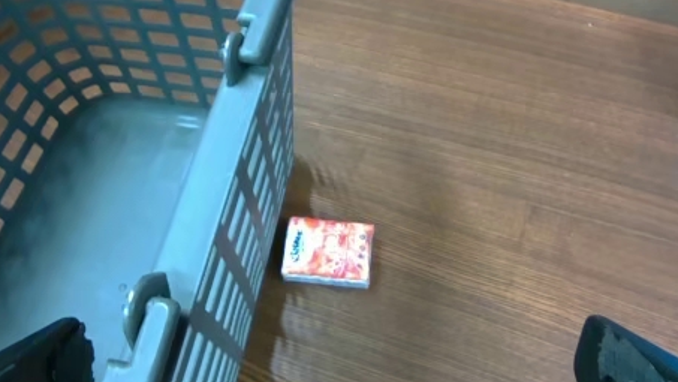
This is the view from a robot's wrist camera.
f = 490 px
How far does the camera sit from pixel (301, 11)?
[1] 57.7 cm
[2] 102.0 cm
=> 1
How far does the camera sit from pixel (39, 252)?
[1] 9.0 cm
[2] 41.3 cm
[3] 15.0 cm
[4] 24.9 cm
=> 2
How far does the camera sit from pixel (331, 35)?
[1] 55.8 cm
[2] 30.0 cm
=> 1
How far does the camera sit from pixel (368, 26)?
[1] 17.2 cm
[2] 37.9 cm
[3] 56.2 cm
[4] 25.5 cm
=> 3
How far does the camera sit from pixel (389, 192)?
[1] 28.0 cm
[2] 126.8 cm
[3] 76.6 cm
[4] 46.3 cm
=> 4
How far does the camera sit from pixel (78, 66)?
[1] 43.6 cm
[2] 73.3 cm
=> 1
